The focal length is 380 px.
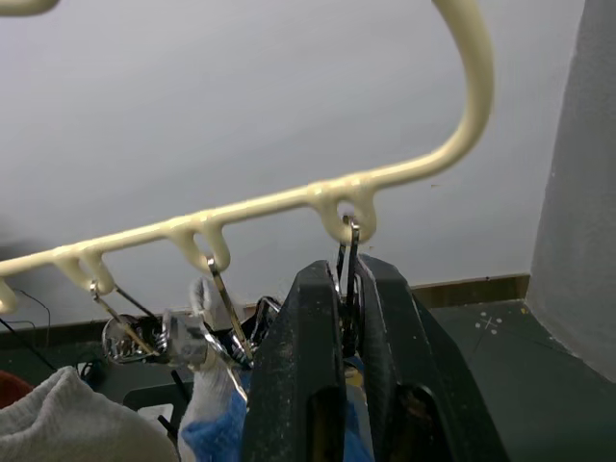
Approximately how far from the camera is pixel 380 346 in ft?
0.230

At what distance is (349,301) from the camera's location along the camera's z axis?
0.297 ft

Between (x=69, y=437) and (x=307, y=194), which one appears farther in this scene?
(x=69, y=437)

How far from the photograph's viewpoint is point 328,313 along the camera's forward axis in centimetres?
7.3

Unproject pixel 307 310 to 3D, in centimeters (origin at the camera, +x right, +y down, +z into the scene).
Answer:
(0.0, 1.6, 7.4)

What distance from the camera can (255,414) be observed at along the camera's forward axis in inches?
2.38

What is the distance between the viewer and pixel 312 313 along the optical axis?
2.89 inches

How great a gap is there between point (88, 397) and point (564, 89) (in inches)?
35.58

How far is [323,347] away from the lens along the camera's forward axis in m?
0.066

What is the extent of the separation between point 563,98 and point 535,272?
469 mm

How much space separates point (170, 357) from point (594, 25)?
81.1 centimetres

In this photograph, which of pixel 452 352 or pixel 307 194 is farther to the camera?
pixel 307 194

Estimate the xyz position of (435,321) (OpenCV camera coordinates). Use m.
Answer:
(0.024, 0.018, 0.073)

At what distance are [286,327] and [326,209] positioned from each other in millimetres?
41

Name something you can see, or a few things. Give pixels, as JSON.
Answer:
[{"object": "metal clip", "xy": [346, 252]}]

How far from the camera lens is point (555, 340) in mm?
964

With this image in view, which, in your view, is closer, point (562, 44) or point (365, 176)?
point (365, 176)

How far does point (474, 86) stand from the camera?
0.080 m
